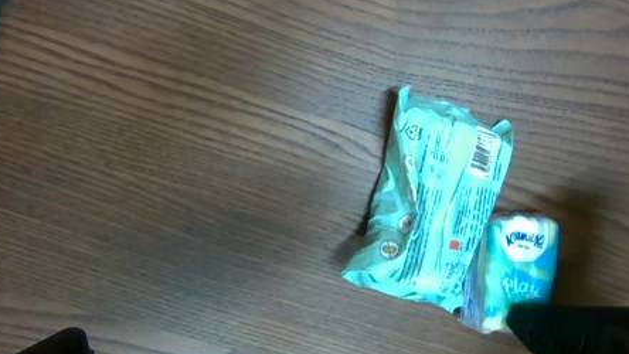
Question: Let me know the depth of the surface at <516, 309>. Roughly is fine.
Answer: 10 in

Question: What's the depth of the surface at <369, 191> in this frame? Roughly is fine.
Answer: 12 in

Question: Please estimate how far the surface at <513, 71> lies from the surface at <41, 30>. Roughly is fine.
Answer: 11 in

Question: Could you work out the distance between the surface at <369, 191> and the surface at <367, 106>? Roughly is fine.
Answer: 2 in

Question: Guess how far the surface at <367, 106> is from the lens. Roughly is fine.
Answer: 11 in

Question: Give me the range from the camera to the surface at <41, 30>. Roughly is fine.
Answer: 11 in

Question: Estimate how far from the lens the surface at <616, 241> is. Roughly is fine.
Answer: 12 in

